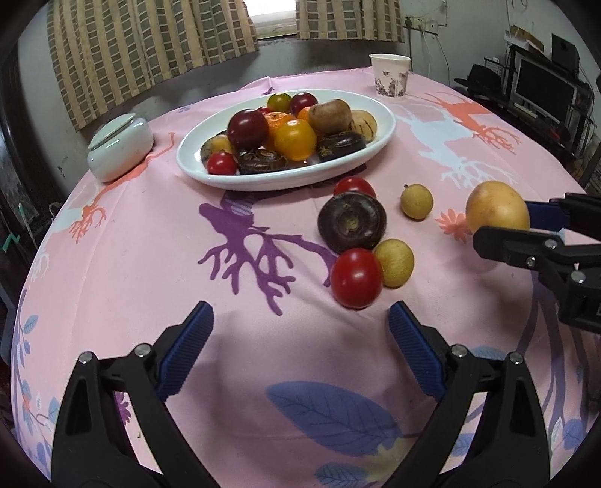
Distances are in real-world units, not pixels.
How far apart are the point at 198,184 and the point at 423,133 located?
277 mm

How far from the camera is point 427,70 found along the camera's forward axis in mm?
823

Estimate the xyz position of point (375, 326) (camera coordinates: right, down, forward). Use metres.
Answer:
(0.042, 0.049, 0.116)

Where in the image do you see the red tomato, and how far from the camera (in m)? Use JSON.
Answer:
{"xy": [356, 277], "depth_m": 0.113}

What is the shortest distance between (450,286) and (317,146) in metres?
0.16

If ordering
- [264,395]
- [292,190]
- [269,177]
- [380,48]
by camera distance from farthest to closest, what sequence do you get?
[380,48] → [292,190] → [269,177] → [264,395]

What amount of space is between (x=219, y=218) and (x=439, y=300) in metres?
0.17

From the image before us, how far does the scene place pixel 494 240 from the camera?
0.09 meters

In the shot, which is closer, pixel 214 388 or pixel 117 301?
pixel 214 388

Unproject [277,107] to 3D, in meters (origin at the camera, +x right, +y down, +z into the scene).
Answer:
(-0.033, -0.185, 0.288)

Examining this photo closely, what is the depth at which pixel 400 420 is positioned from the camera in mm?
80

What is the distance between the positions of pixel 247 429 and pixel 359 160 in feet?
0.65

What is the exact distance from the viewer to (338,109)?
0.593ft

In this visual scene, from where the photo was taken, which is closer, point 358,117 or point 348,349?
point 348,349

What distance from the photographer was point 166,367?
2.49 inches

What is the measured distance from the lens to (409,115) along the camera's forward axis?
281 mm

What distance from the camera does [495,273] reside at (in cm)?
12.0

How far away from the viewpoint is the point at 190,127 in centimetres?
33.8
